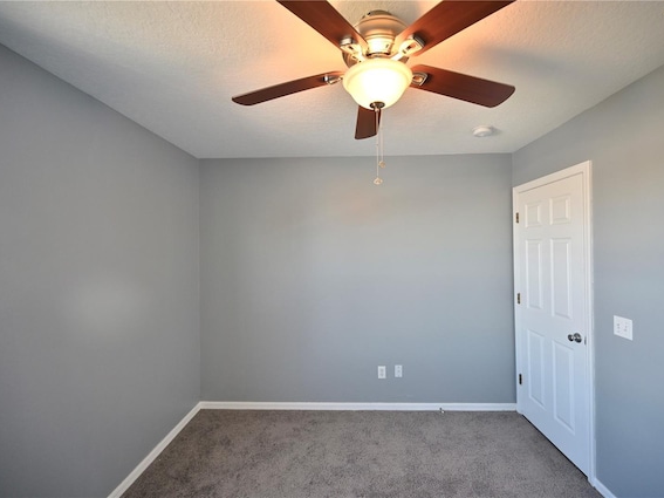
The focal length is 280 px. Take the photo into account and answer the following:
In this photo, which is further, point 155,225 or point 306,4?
point 155,225

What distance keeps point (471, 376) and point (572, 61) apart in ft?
8.33

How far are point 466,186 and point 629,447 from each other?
212 centimetres

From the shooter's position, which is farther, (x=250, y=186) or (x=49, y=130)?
(x=250, y=186)

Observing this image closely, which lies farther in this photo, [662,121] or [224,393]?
[224,393]

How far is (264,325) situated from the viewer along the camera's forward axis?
2846mm

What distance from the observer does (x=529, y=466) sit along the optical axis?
6.52 feet

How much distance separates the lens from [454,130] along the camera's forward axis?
2.15m

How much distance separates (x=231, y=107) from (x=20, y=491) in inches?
86.9

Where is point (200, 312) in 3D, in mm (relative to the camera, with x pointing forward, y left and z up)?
(2887, 1303, -632)

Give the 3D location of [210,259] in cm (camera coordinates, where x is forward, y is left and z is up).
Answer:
(289, 121, -11)

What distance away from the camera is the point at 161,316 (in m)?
2.34

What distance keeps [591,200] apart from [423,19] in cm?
175

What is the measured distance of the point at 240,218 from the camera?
2.87 meters

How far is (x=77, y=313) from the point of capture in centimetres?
163

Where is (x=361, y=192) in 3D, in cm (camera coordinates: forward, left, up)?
(279, -30, 55)

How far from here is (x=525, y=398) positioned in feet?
8.30

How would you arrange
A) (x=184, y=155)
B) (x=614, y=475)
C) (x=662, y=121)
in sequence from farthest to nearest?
1. (x=184, y=155)
2. (x=614, y=475)
3. (x=662, y=121)

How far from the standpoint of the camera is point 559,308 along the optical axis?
82.7 inches

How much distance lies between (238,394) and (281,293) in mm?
1086

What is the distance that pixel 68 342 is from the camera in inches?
62.0

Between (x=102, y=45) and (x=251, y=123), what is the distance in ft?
2.92

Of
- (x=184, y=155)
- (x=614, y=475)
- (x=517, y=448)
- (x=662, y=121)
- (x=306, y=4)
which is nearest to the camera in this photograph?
(x=306, y=4)
